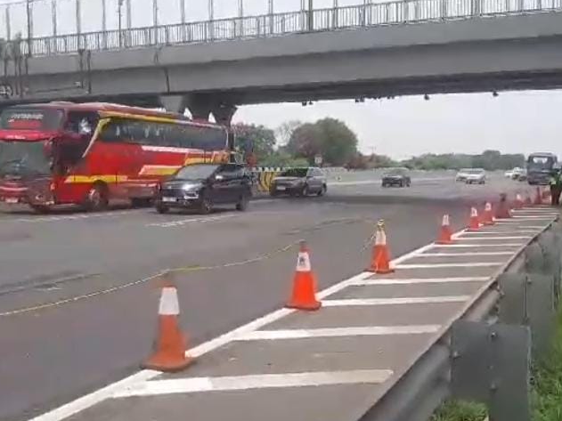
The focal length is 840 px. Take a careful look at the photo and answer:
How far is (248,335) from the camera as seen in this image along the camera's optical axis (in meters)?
8.34

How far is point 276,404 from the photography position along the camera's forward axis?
6.01 metres

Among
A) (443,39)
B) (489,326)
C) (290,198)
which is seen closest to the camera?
(489,326)

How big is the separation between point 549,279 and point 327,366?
1955 millimetres

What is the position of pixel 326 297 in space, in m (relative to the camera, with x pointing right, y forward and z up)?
(0.58, 10.78, -1.12)

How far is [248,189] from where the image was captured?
1199 inches

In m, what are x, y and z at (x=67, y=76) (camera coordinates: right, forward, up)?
(-11.01, 42.48, 6.89)

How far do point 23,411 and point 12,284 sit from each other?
5.71m

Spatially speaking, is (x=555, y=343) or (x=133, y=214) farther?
(x=133, y=214)

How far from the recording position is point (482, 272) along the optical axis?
13.1 metres

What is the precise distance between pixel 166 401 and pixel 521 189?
61.3 meters

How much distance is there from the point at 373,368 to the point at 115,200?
2644 cm

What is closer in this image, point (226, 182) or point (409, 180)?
point (226, 182)

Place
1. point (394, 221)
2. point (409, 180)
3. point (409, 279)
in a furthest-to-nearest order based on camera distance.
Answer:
point (409, 180) → point (394, 221) → point (409, 279)

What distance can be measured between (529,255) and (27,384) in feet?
17.1

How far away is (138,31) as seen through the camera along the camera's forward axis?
1659 inches

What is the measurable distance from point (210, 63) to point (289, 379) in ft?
110

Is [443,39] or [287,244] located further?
[443,39]

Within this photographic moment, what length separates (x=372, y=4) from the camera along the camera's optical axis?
36.4 meters

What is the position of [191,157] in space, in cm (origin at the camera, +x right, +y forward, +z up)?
(-393, 3674, 236)

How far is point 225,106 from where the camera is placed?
4811cm

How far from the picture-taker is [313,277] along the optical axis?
10.1m

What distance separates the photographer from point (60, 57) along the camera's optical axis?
42.3 metres
